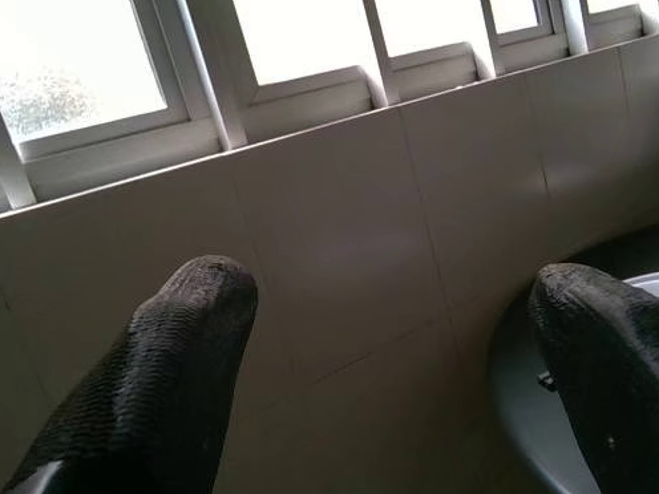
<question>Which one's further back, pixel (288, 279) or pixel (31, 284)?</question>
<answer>Pixel (288, 279).</answer>
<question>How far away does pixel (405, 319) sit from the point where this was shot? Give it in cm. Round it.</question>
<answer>Roughly 57 cm.</answer>
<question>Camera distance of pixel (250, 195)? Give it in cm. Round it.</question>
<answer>Roughly 48 cm.</answer>
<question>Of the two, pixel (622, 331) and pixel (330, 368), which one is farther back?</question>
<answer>Pixel (330, 368).</answer>
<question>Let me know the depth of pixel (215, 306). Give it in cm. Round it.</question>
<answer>Roughly 8 cm.</answer>
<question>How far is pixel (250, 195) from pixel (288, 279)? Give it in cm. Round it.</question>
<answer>Roughly 9 cm.</answer>
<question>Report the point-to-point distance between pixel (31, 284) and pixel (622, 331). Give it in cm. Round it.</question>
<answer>Roughly 42 cm.</answer>
